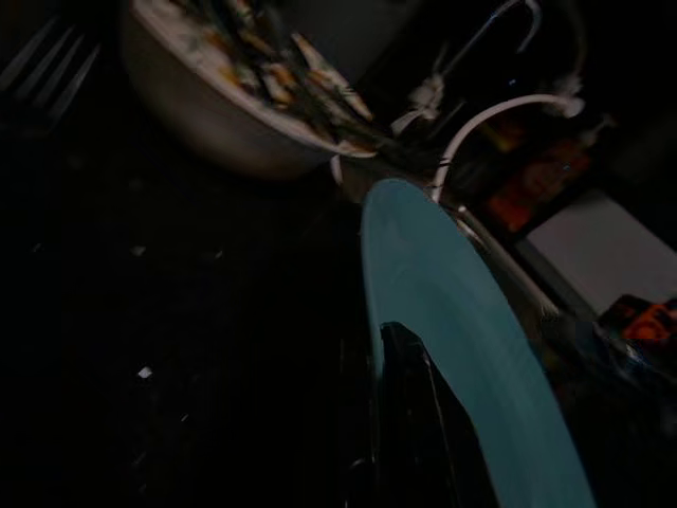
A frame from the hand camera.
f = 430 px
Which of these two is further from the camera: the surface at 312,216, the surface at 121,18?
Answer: the surface at 312,216
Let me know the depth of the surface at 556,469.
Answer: 20.5 cm
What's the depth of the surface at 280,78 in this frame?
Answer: 22.7 cm
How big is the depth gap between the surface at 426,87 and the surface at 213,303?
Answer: 42.6 cm
